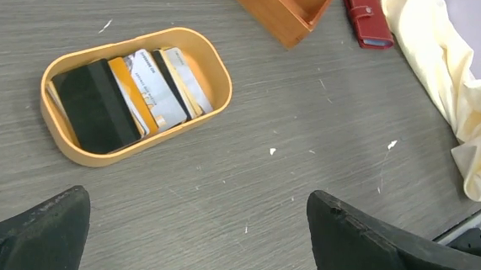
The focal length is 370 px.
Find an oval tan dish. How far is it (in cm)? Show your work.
Location: (181, 38)
Endpoints: (114, 44), (156, 144)
Span in the image = sqrt((156 - 114)^2 + (144 - 44)^2) = 108 px
Physical span: about 10.9 cm
Distance from the camera = focal length * physical span / span in the image = 370 * 10.9 / 108 = 37.3 cm
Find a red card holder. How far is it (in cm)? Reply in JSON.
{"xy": [375, 38], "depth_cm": 58.9}
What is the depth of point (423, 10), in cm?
62.6
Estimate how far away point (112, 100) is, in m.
0.336
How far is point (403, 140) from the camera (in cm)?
57.0
